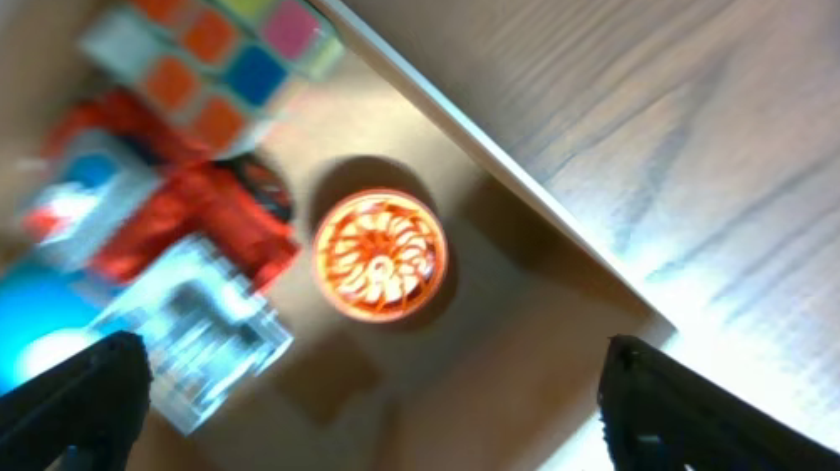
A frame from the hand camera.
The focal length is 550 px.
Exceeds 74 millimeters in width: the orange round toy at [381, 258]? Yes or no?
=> No
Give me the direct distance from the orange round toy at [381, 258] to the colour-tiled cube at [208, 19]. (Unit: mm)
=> 108 millimeters or so.
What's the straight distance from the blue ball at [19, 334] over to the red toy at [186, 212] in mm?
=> About 74 millimeters.
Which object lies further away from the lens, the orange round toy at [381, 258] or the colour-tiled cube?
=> The orange round toy is further away.
